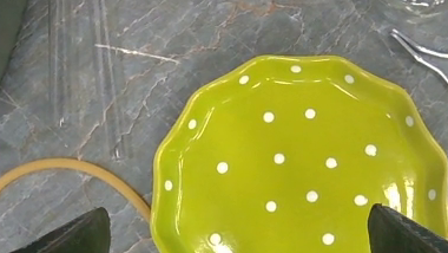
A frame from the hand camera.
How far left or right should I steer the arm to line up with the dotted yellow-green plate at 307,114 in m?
right: 0.046

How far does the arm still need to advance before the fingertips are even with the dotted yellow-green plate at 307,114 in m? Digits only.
0.148

